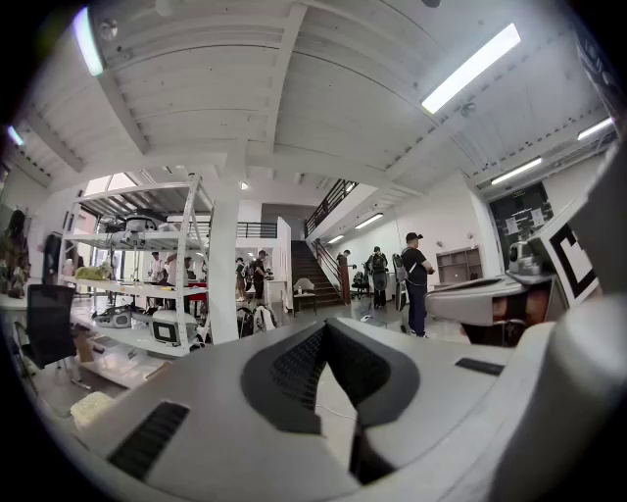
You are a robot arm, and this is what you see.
(1) Tell which is farther away: point (252, 190) or point (232, 133). Format: JSON
Solution: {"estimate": "point (252, 190)"}
(2) Could you tell me how far apart point (268, 237) and point (232, 133) really are? (in feet) Format: JSON
Solution: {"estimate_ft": 16.9}
(3) What's the camera depth reading for point (423, 205)? (in feet) Format: JSON
Solution: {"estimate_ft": 8.9}
(4) How far from the camera would you say point (294, 290) is? (in feet) Format: JSON
Solution: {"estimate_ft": 9.8}
(5) Where along the depth axis is point (268, 237), counting from the camera? (in feet) Format: JSON
Solution: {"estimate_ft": 20.6}
(6) Any idea how far point (235, 214) is from point (252, 190)? (in feet) Format: JSON
Solution: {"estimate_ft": 18.9}
(7) Length of the straight line joining point (209, 208) and point (294, 290)? (in feet) Format: JSON
Solution: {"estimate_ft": 7.3}
(8) What is the depth value of point (235, 214)? (in feet) Format: JSON
Solution: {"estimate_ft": 4.6}
